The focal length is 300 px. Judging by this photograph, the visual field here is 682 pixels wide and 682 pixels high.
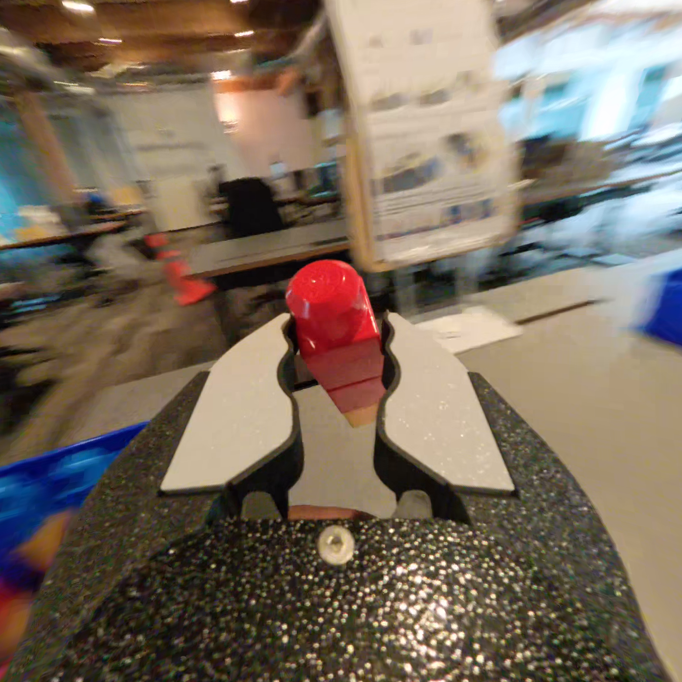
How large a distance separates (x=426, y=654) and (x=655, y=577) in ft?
1.23

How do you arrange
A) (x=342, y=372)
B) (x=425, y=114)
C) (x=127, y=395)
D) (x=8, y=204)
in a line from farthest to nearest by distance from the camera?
(x=8, y=204) → (x=127, y=395) → (x=425, y=114) → (x=342, y=372)

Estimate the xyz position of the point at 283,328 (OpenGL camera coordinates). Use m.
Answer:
(-0.022, 0.005, -0.116)

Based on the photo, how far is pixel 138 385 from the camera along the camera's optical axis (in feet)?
1.91

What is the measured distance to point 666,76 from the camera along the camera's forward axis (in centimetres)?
481.1

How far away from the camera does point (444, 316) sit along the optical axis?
0.68 meters

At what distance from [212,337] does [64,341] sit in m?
1.48

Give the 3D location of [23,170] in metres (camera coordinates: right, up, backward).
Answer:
(-5.238, 2.828, -4.916)

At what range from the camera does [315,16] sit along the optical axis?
4.42 meters

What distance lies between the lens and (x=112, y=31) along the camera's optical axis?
4.21 m

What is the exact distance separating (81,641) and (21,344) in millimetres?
3966

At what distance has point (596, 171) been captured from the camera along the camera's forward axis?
92.37 inches

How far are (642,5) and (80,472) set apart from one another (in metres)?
8.36

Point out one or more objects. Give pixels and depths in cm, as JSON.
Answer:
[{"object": "red mega block", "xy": [332, 315], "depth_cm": 11.4}, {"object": "grey table", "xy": [560, 411], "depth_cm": 41.9}]

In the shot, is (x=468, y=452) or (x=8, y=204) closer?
(x=468, y=452)

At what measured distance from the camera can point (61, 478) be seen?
25.5cm

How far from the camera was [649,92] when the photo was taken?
4.96 metres

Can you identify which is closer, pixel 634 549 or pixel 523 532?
pixel 523 532
